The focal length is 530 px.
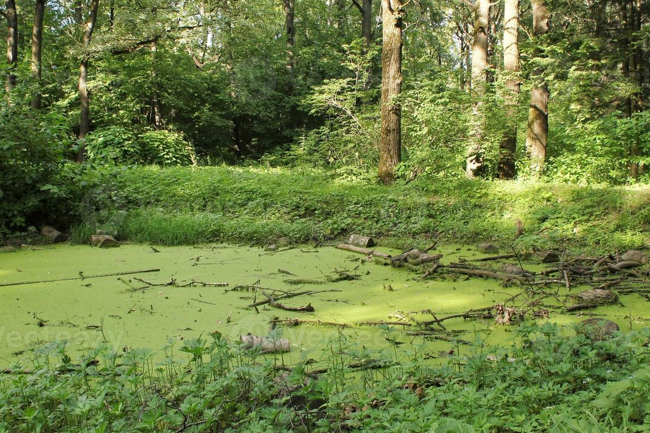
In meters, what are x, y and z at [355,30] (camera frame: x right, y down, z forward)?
(1.13, -6.95, 20.10)

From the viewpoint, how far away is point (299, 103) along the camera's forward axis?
16658 millimetres

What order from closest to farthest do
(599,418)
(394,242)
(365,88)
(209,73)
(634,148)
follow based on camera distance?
1. (599,418)
2. (394,242)
3. (634,148)
4. (365,88)
5. (209,73)

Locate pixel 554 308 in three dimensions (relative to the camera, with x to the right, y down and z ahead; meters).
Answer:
(1.50, 0.60, 3.57)

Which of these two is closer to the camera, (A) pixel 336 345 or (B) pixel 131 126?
(A) pixel 336 345

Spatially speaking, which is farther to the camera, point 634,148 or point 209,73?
point 209,73

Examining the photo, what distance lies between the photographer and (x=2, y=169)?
6.17 metres

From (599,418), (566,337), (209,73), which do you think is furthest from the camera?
(209,73)

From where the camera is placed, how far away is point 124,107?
46.4ft

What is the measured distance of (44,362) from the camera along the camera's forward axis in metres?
2.52

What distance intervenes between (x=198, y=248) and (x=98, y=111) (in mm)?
9812

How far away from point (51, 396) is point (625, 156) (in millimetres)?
8837

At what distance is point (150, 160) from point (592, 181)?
1006cm

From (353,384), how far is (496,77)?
25.7ft

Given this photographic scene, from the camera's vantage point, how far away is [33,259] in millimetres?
5116

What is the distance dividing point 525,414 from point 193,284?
2.97 metres

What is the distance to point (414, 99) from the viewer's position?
9.11m

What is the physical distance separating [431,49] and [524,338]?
19920mm

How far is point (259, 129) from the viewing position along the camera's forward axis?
56.3 feet

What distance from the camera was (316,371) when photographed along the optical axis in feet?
7.92

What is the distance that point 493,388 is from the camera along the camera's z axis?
1.97m

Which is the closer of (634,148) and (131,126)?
(634,148)

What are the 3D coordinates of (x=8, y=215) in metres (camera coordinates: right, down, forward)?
(-3.74, -0.02, 6.07)
